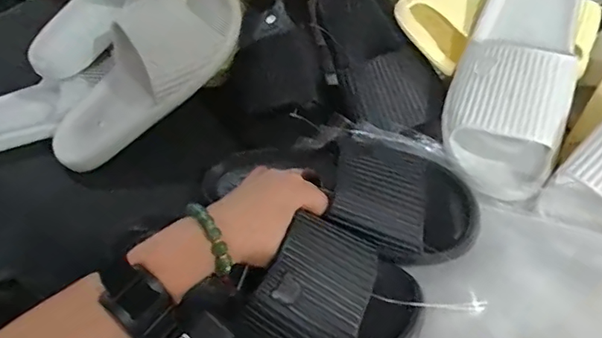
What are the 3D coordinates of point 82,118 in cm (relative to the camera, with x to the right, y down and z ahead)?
(-25.4, -5.9, 61.1)

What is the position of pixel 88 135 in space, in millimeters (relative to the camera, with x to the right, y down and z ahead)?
(-241, -38, 596)

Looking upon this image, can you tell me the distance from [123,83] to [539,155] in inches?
17.21

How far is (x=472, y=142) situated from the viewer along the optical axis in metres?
0.514

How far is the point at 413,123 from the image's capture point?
1.818 ft

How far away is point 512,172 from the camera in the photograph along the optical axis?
0.500m

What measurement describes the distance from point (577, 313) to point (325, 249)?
0.207 metres

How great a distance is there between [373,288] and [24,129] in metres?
0.475

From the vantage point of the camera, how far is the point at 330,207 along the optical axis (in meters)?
0.452

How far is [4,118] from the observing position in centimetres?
68.4

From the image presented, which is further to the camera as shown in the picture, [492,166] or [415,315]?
[492,166]

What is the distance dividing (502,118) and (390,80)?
0.122m

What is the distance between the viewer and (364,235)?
0.448 metres

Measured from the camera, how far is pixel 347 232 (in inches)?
17.40

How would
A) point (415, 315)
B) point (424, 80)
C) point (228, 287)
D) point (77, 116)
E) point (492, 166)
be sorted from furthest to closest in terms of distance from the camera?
1. point (77, 116)
2. point (424, 80)
3. point (492, 166)
4. point (415, 315)
5. point (228, 287)

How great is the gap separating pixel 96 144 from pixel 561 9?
51.8cm

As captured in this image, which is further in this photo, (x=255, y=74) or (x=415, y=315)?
(x=255, y=74)

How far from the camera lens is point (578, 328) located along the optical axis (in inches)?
16.59

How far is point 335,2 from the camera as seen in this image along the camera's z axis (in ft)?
2.119

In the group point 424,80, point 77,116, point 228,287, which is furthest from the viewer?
point 77,116

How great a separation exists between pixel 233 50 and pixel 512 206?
338 mm

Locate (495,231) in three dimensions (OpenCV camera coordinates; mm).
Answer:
(171, 55, 471)
